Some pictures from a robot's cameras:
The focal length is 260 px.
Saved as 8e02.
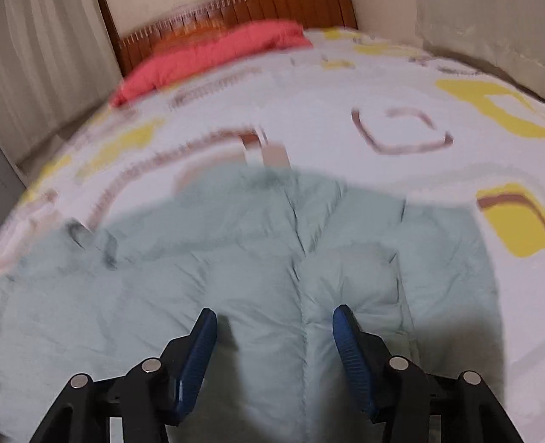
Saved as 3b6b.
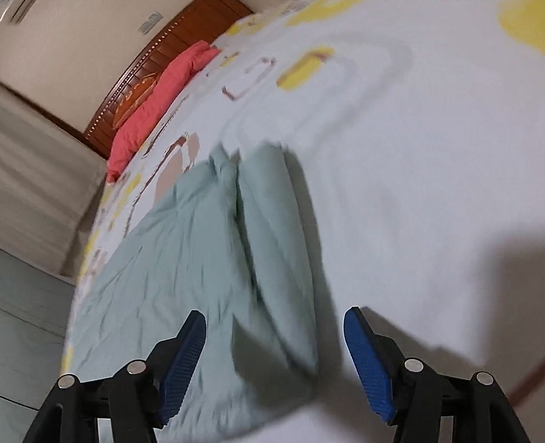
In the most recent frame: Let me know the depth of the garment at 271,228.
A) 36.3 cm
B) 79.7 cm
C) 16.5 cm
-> C
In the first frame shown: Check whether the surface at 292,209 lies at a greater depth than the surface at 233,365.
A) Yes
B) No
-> A
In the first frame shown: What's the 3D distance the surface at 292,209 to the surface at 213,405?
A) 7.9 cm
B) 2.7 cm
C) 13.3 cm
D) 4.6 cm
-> C
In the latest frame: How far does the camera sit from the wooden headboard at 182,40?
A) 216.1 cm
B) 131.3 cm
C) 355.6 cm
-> B
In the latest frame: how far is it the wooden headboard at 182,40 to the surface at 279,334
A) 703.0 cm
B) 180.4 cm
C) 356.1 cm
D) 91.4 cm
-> B
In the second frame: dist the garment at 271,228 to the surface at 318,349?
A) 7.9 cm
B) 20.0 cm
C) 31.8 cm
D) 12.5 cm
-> A
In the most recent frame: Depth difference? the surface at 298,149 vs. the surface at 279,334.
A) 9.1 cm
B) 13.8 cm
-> A
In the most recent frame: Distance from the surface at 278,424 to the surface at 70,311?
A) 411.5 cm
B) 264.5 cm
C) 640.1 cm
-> B
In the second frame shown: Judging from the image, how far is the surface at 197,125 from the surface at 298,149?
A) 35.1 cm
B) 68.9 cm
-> A
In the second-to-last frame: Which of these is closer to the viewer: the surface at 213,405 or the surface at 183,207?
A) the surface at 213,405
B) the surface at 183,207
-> A
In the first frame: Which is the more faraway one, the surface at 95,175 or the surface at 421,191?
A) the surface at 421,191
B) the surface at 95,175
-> B
